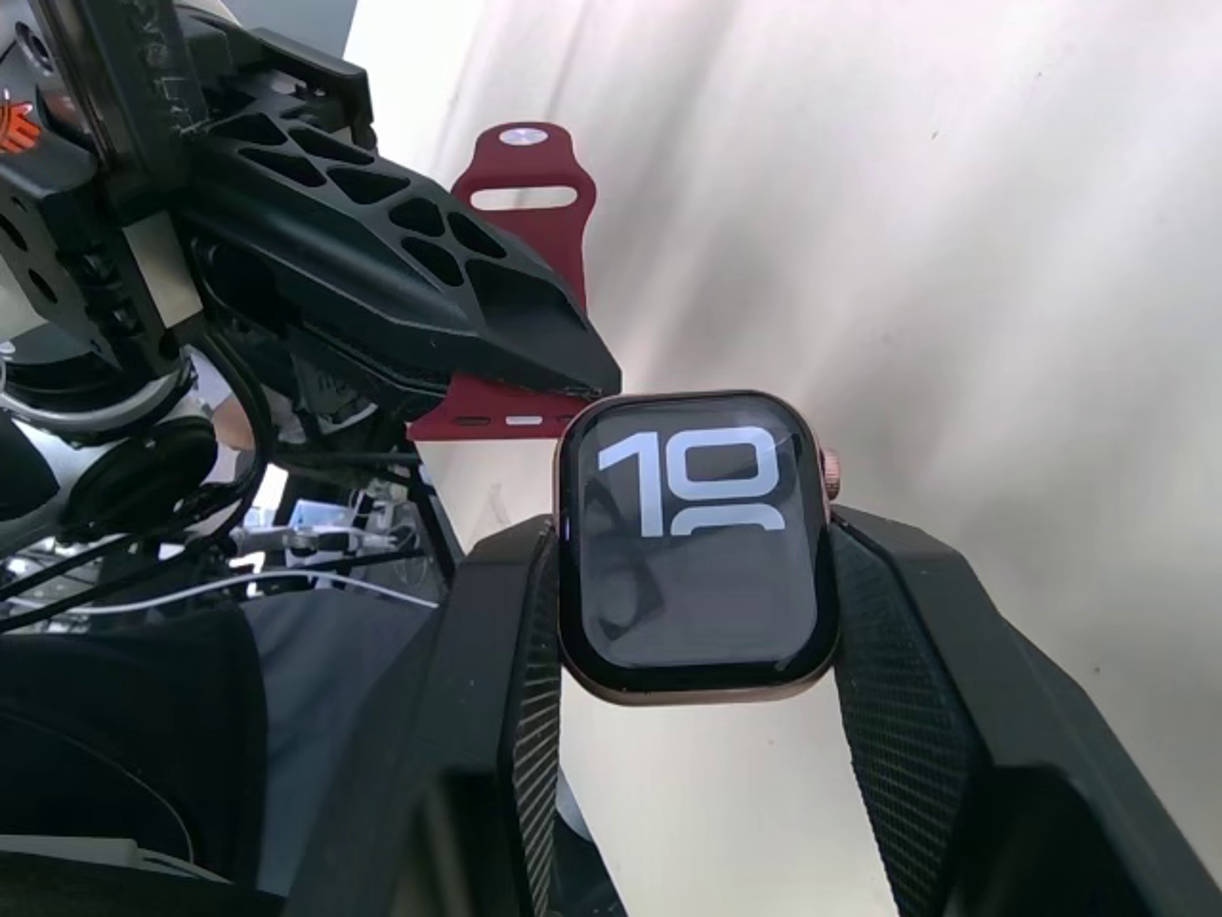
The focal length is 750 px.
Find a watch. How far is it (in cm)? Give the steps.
Location: (697, 549)
Endpoints: (692, 394), (702, 703)
Size in the image = sqrt((702 - 692)**2 + (703 - 394)**2) = 309 px
Real size ~ 4.0 cm
Depth = focal length * real size / size in the image = 750 * 4.0 / 309 = 9.7 cm
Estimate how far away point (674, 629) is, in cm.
9.0
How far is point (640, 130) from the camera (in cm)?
22.6
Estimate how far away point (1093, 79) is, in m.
0.11
